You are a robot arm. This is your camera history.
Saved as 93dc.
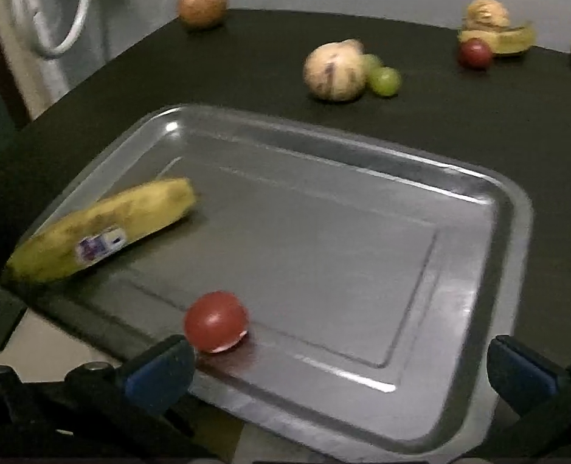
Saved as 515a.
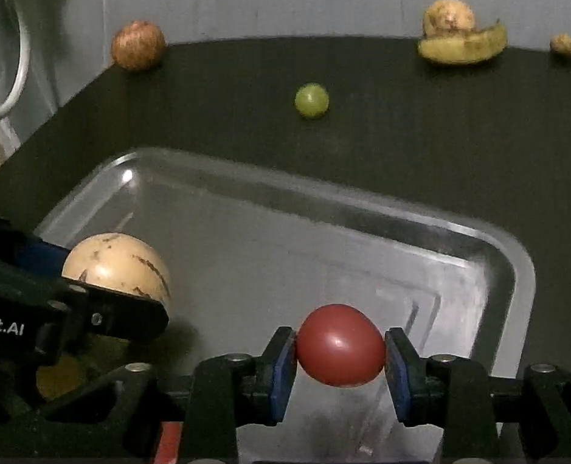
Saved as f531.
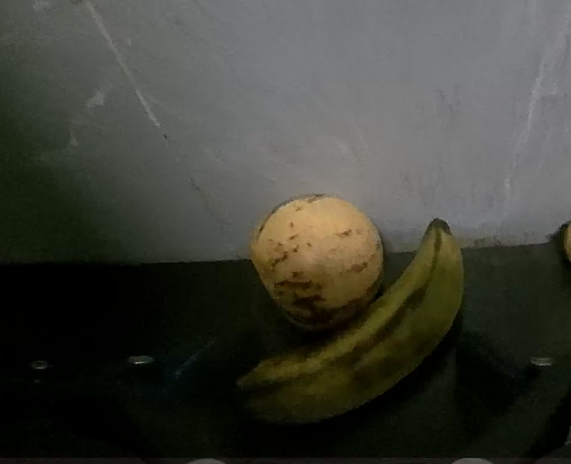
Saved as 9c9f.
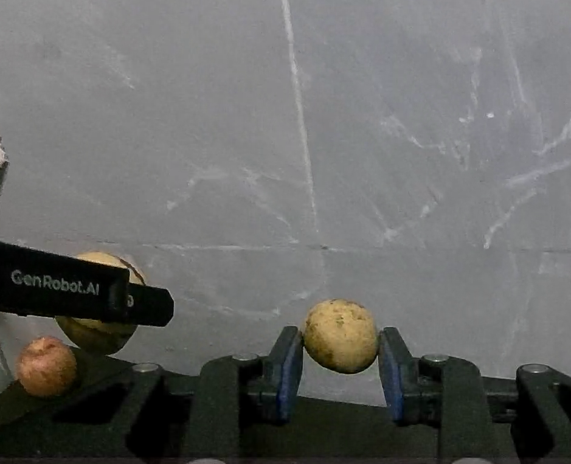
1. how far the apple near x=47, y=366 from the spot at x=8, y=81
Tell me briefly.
About 0.315 meters apart.
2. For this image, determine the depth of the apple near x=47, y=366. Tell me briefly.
0.450 meters or so.
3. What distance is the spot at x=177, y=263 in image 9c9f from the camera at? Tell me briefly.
Maybe 0.384 meters.
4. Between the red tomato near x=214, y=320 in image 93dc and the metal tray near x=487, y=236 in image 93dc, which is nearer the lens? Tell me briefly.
The red tomato, I think.
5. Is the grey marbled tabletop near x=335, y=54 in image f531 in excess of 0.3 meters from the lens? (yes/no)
no
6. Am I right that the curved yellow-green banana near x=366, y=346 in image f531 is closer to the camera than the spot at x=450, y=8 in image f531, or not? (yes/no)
no
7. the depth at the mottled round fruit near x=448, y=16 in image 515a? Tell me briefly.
About 0.400 meters.
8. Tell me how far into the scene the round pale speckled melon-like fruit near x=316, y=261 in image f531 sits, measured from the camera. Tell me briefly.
About 0.167 meters.
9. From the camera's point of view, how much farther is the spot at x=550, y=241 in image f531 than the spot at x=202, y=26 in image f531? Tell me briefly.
Estimated 0.051 meters.
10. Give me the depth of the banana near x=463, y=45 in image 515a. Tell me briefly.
Maybe 0.383 meters.
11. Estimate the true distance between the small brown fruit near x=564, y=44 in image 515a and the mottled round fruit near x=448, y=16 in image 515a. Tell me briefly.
Roughly 0.135 meters.
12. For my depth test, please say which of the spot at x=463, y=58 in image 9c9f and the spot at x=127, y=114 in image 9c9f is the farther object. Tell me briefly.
Probably the spot at x=127, y=114 in image 9c9f.
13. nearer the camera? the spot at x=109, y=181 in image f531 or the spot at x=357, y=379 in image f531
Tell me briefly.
The spot at x=357, y=379 in image f531 is closer.
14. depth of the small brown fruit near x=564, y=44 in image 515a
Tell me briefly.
It's roughly 0.389 meters from the lens.
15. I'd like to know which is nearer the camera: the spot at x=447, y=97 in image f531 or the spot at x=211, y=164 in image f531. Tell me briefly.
The spot at x=447, y=97 in image f531 is nearer.
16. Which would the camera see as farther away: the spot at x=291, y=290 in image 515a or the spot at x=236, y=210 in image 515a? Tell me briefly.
My answer is the spot at x=236, y=210 in image 515a.
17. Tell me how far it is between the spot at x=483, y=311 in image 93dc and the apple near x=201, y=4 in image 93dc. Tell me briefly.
Roughly 0.524 meters in a straight line.
